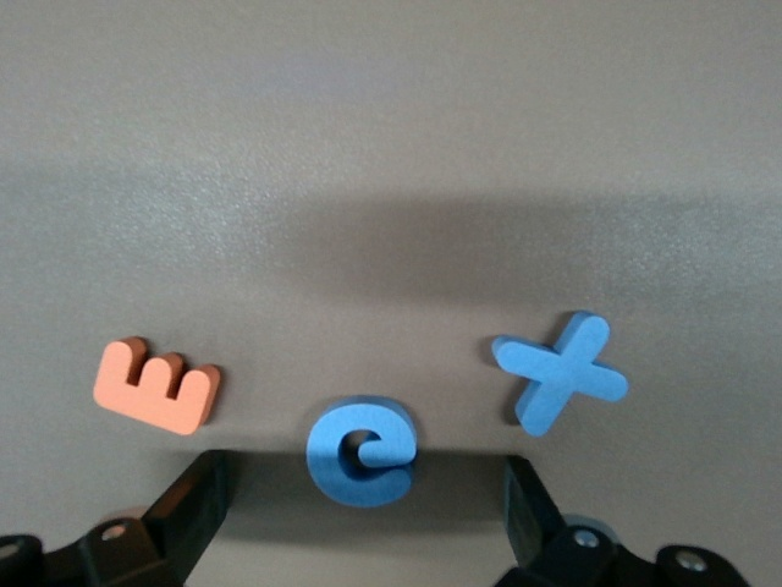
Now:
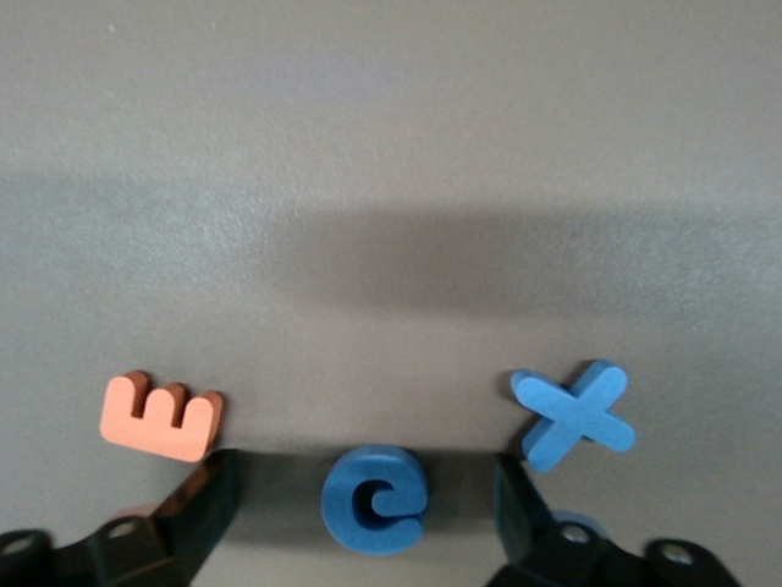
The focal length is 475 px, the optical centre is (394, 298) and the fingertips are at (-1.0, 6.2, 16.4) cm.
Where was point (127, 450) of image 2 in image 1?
[121, 418]
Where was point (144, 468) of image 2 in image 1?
[138, 445]
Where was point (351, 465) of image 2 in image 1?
[337, 413]
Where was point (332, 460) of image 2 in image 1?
[320, 415]
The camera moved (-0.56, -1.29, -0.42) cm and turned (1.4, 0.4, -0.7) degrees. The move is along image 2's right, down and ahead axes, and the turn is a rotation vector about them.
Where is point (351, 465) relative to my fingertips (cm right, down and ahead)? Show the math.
Same point in image 1: (337, 413)
Lens distortion: small
Without the rotation = (337, 413) rotated by (-1.4, -0.4, 0.7) degrees = (332, 425)
Disparity in y = 425 - 465 = -40 px
Pixels from centre = 425 - 298 = 127 px
Depth = (focal length * move down - pixels from centre * move ahead) / disparity = (475 * (-1.29) - 127 * (-0.42)) / (-40) = (-612.75 - (-53.34)) / (-40) = -559.41 / (-40) = 14.0 cm
Right of the camera = (x - centre x) * depth / focal length = (351 - 394) * 14.0 / 475 = -1.3 cm
Down from the camera = (y - centre y) * depth / focal length = (465 - 298) * 14.0 / 475 = 4.9 cm
From the fingertips = (right, down, depth) - fingertips = (-1.3, 4.9, 14.0) - (-1.0, 6.2, 16.4) = (-0.3, -1.3, -2.4) cm
Between the fingers? maybe
